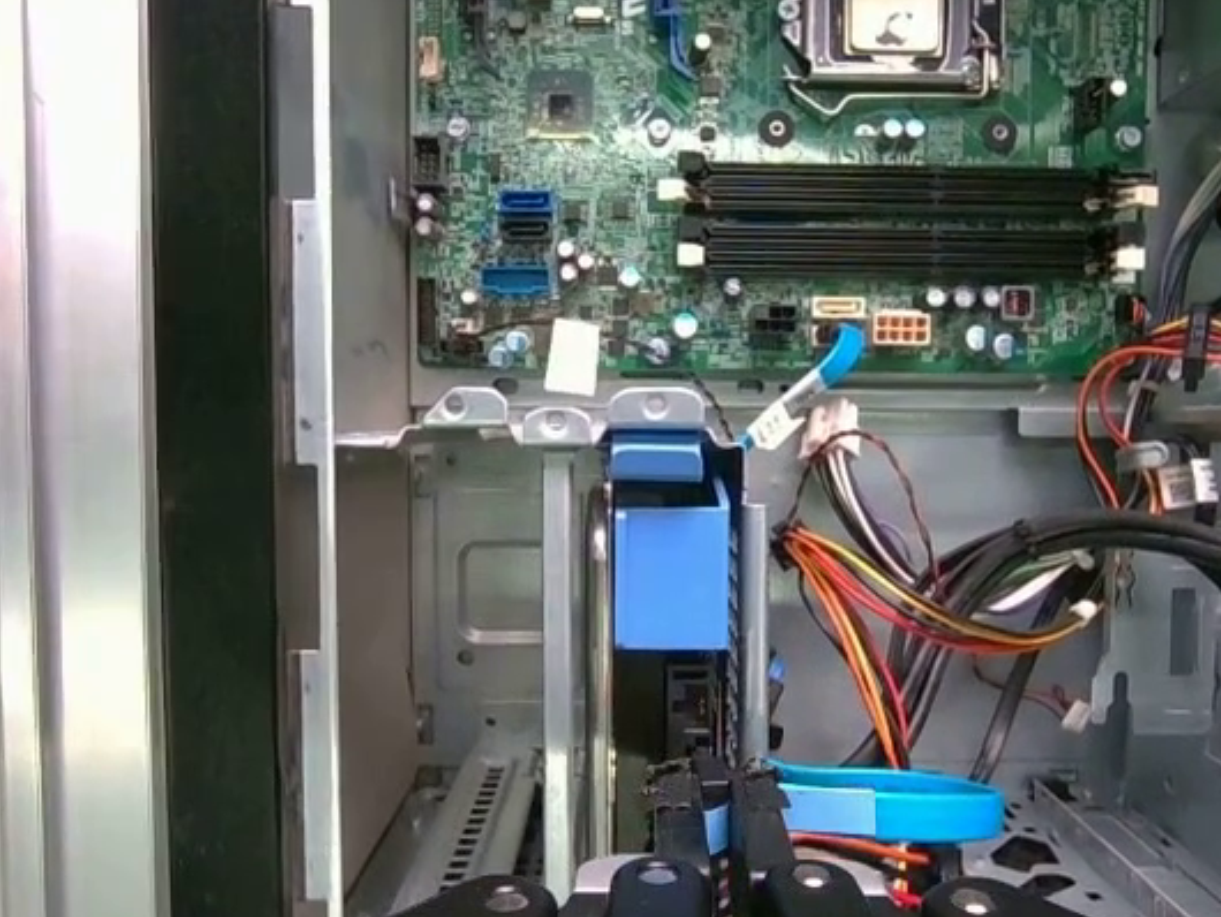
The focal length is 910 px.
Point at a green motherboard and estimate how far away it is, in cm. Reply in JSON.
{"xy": [724, 130], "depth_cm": 30.8}
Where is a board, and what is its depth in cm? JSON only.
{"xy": [558, 104], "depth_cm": 30.7}
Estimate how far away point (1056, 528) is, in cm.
26.8
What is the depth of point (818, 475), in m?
0.313
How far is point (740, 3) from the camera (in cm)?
30.7
